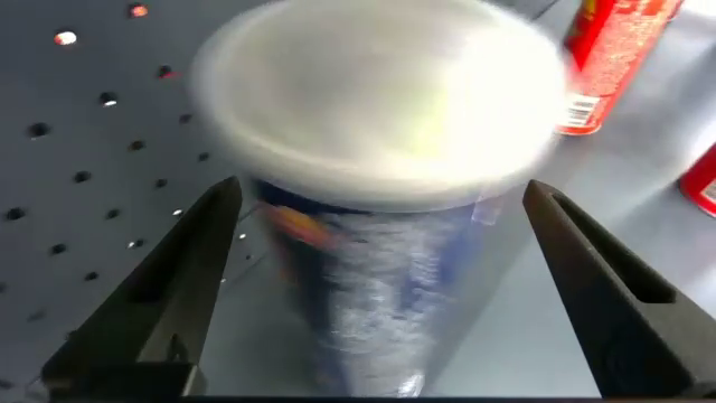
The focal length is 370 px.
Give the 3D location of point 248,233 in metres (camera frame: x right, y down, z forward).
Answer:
(-0.080, 0.018, 0.263)

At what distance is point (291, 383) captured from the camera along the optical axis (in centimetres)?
23.5

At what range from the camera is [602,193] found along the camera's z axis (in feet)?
1.105

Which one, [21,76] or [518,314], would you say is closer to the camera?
[21,76]

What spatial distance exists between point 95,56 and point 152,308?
12.4 cm

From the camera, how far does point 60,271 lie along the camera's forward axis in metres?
0.173

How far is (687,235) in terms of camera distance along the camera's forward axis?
11.82 inches

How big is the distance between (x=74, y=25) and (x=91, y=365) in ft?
0.437

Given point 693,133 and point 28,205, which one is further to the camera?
point 693,133

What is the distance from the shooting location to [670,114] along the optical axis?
0.409 m

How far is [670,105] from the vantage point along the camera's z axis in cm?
42.1

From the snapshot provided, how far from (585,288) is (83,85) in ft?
0.624

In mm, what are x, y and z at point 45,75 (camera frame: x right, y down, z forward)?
(-118, -50, 137)

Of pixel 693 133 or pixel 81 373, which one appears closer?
pixel 81 373

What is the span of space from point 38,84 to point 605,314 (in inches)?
7.80

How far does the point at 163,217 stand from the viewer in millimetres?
203

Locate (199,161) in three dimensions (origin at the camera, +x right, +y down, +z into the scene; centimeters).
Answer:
(-9.1, -2.6, 20.7)

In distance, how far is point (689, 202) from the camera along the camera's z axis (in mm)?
323

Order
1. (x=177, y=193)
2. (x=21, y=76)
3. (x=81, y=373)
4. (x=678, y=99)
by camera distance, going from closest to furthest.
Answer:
(x=81, y=373) < (x=21, y=76) < (x=177, y=193) < (x=678, y=99)

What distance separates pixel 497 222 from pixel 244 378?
230mm

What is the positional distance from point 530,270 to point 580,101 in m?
0.169

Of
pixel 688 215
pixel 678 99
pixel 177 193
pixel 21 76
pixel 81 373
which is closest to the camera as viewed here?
pixel 81 373

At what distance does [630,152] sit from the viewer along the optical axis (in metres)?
0.369
